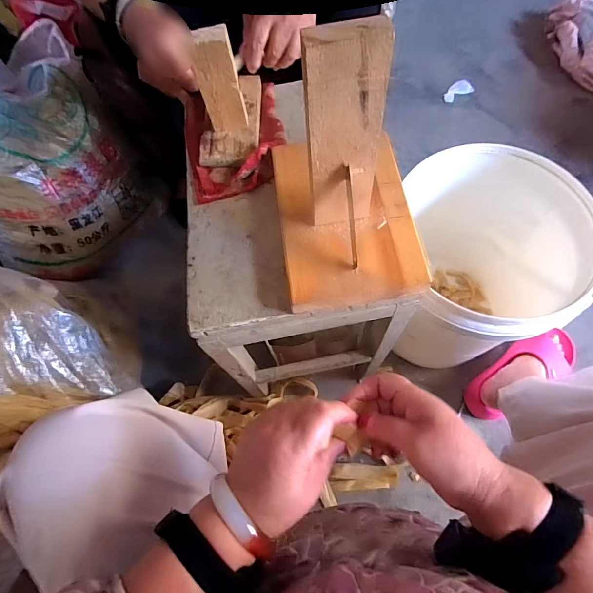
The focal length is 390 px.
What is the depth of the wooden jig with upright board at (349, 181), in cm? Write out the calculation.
Endpoints: (322, 25), (362, 305)
Real size: about 24.5 cm
Apparent size = sqrt((362 - 322)^2 + (305 - 25)^2) = 283 px
Distance from the camera = focal length * real size / apparent size = 390 * 24.5 / 283 = 33.8 cm
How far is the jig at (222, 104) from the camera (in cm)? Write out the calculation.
Endpoints: (223, 24), (233, 166)
Real size: about 16.7 cm
Apparent size = sqrt((233 - 223)^2 + (166 - 24)^2) = 142 px
Distance from the camera = focal length * real size / apparent size = 390 * 16.7 / 142 = 45.9 cm
